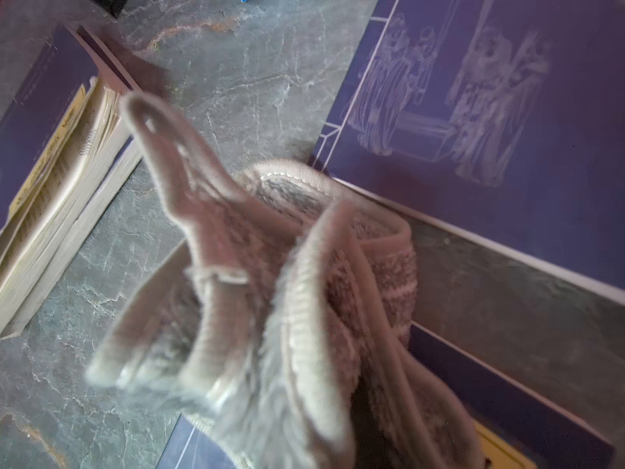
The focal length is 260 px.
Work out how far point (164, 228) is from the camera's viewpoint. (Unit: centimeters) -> 17
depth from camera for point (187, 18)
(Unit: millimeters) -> 190
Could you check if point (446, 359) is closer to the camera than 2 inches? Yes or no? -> No
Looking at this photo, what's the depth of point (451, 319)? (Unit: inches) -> 4
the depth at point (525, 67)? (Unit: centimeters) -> 9
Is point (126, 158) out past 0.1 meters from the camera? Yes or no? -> Yes
